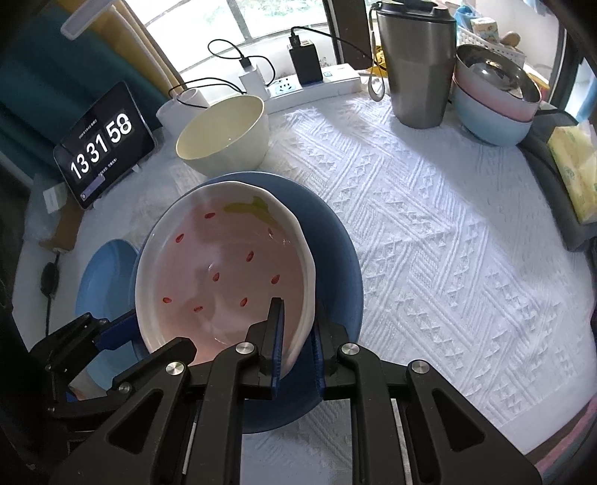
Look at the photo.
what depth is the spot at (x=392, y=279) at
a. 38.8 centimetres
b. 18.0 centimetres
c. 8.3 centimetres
b
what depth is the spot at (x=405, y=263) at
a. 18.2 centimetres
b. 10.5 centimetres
a
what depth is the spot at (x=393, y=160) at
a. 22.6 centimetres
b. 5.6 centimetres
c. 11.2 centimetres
a
